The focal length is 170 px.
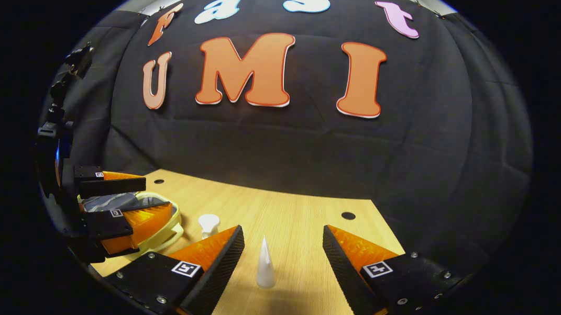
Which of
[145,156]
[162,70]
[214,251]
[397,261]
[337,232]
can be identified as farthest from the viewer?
[145,156]

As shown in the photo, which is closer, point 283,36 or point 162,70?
point 283,36

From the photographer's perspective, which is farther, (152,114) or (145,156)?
(145,156)

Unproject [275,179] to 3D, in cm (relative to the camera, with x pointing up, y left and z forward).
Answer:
(-9.8, 2.1, 66.2)

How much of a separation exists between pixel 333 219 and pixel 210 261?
0.519 meters

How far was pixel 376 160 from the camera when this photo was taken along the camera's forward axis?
55.9 cm

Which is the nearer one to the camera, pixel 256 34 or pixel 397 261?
pixel 397 261

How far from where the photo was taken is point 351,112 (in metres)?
0.507

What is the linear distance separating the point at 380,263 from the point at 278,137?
54.6 cm

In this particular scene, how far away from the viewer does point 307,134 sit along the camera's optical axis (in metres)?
0.566

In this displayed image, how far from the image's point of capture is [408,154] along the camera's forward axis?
1.704 ft

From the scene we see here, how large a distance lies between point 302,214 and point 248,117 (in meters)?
0.427

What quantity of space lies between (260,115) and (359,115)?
0.337 m

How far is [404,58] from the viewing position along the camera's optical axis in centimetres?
37.8

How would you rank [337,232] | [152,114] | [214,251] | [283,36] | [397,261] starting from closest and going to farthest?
[397,261] → [214,251] → [337,232] → [283,36] → [152,114]

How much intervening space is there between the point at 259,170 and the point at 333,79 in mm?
468

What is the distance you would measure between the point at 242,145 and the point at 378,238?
0.602 m

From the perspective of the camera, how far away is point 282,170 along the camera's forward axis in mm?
642

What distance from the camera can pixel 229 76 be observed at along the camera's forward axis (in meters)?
0.513

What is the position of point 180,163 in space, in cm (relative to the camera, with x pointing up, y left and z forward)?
(-3.4, 48.6, 71.5)

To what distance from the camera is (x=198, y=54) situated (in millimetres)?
488

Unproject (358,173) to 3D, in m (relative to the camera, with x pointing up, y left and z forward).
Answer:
(-0.072, -0.297, 0.594)

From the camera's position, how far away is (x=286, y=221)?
1.672 feet
